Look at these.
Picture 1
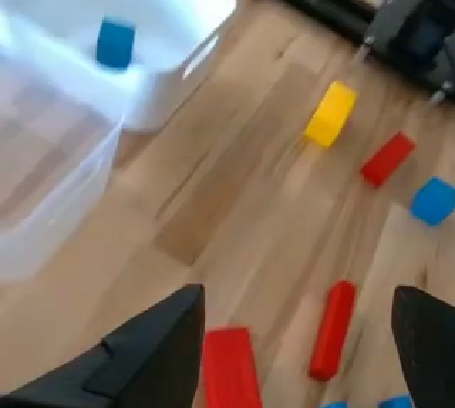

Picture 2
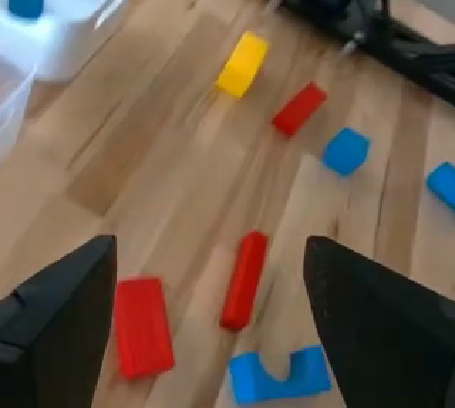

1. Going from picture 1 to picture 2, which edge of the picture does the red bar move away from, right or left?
right
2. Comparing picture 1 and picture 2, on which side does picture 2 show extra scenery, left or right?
right
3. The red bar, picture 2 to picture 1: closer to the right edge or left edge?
right edge
